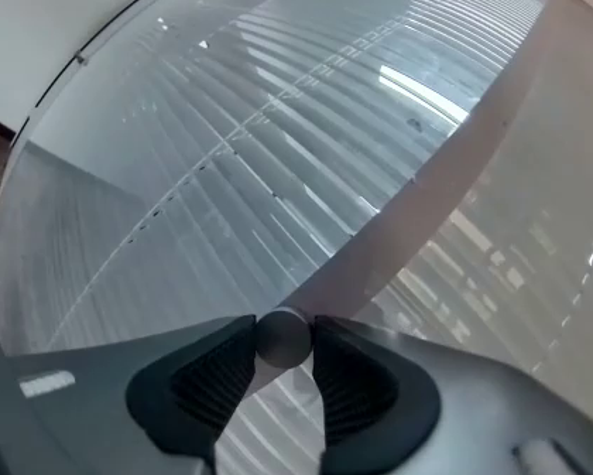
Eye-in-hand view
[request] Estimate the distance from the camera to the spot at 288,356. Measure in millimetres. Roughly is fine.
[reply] 107 mm.
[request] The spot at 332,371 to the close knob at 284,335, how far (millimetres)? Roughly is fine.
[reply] approx 30 mm
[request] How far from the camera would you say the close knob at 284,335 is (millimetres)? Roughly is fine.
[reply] It's about 107 mm away.
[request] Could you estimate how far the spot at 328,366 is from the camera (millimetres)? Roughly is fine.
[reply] Looks like 94 mm.
